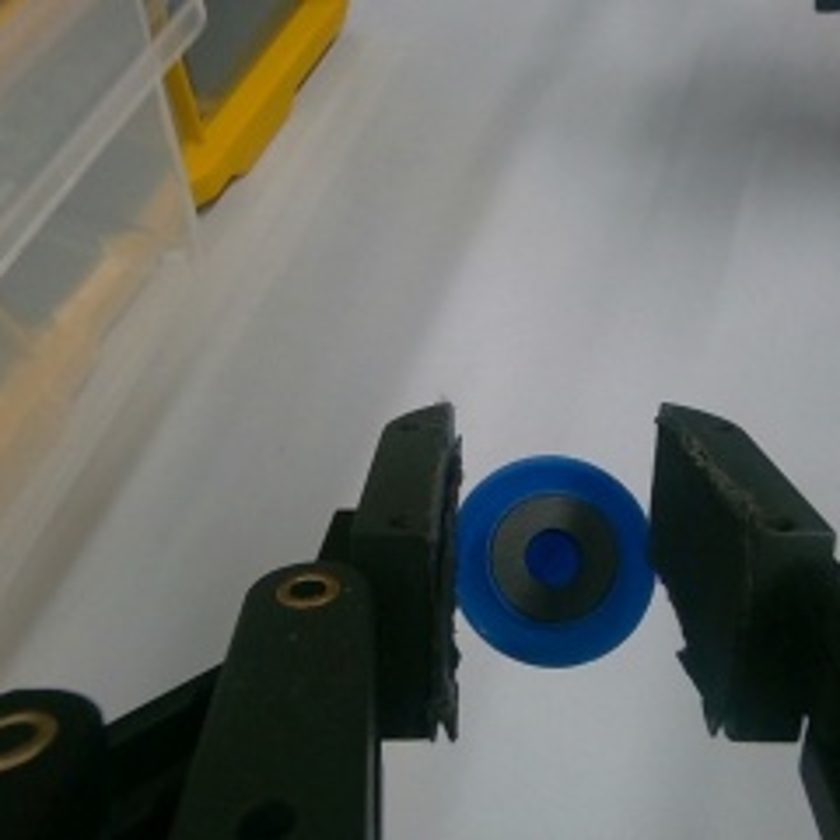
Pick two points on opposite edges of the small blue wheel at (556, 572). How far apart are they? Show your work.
Physical size ≈ 2.5 cm
Edges: (556, 456), (556, 666)
Size in the image = 666 - 456 = 210 px
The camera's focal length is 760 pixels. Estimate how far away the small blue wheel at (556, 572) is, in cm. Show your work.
Depth = focal length × physical size / size in the image = 760 × 2.5 / 210 = 9.0 cm
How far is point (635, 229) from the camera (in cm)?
35.8
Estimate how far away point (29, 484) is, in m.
0.275
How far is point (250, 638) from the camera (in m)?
0.063
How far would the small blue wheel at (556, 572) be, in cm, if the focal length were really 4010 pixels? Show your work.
Depth = focal length × physical size / size in the image = 4010 × 2.5 / 210 = 47.7 cm
